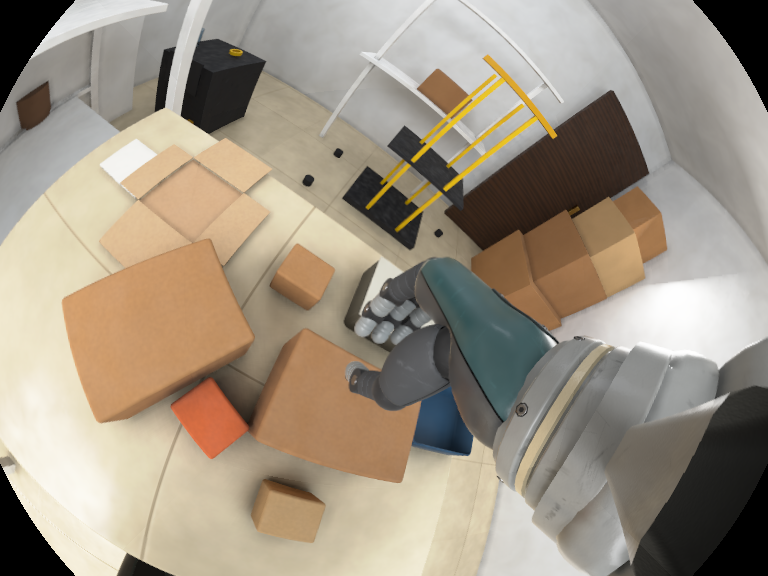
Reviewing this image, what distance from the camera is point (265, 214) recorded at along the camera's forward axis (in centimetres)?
37.4

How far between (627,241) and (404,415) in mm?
1993

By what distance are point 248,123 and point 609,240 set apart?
110.49 inches

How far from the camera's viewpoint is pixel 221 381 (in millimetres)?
250

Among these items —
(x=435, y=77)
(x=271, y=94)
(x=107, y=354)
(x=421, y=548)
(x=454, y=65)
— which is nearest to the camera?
(x=107, y=354)

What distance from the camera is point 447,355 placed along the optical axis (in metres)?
0.092

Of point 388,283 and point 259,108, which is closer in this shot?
point 388,283

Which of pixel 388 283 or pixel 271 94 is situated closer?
pixel 388 283

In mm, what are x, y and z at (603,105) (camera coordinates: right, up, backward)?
(1867, 1552, -1169)

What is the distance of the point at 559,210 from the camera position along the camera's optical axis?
2103 millimetres

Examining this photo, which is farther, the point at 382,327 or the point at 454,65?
the point at 454,65

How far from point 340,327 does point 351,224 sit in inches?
54.09

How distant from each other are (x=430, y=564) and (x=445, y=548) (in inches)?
6.20

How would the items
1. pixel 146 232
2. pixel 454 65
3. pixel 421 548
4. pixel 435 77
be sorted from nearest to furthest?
1. pixel 146 232
2. pixel 421 548
3. pixel 435 77
4. pixel 454 65

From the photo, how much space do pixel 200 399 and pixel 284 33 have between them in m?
3.061

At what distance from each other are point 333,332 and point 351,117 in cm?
257.2

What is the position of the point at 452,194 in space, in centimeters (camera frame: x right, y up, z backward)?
(42.6, 58.1, -147.0)

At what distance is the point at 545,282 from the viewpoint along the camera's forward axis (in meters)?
1.712

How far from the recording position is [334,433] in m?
0.226

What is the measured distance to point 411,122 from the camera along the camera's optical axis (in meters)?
2.106

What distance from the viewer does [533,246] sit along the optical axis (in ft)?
6.326

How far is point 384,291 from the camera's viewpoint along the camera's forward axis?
0.586ft

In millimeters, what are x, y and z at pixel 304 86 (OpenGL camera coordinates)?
(-823, 2087, -1965)
